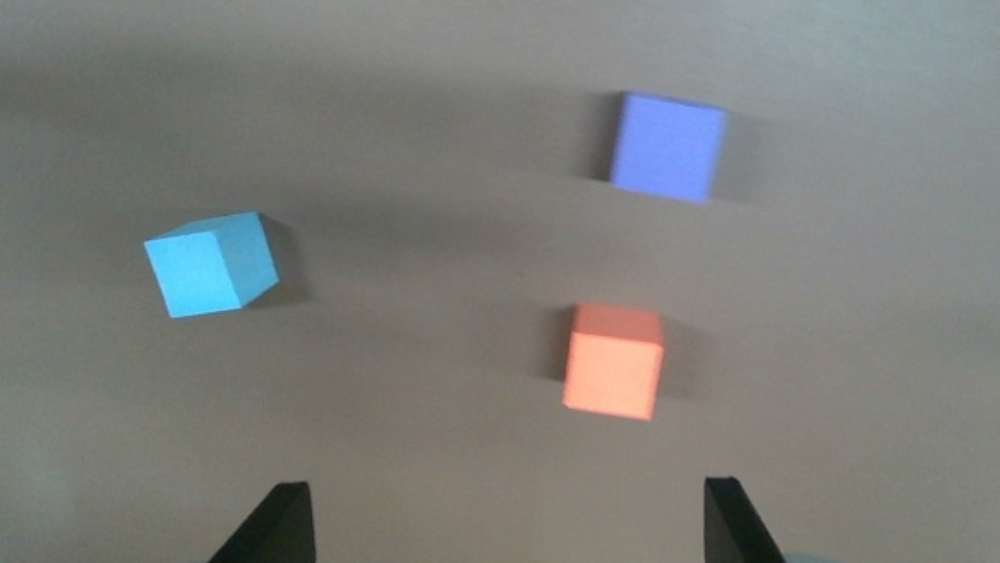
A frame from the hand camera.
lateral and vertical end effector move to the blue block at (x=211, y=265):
Left: 9.2in, up: 0.5in.
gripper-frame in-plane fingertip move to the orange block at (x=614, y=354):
Right: 2.3in, down: 2.0in.
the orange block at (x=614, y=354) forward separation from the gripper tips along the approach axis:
12.1in.
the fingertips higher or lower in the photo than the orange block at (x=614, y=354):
Lower.
